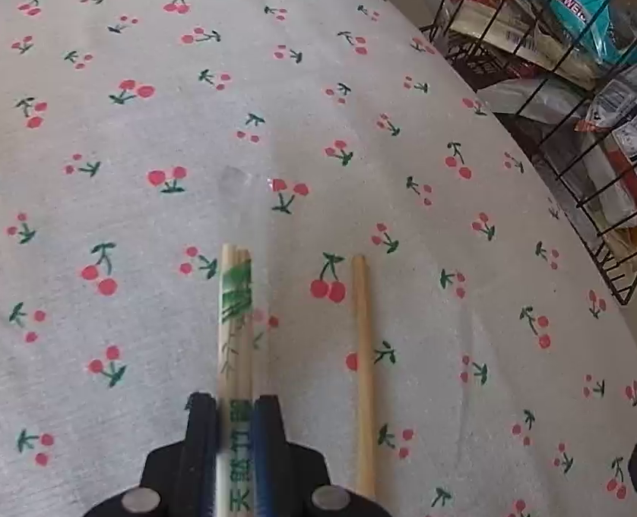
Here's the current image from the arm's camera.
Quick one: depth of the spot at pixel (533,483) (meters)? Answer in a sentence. The spot at pixel (533,483) is at a depth of 0.144 meters.
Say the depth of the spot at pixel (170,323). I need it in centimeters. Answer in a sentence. The camera sees the spot at pixel (170,323) at a depth of 13.7 centimeters.
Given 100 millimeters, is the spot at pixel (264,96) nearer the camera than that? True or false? false
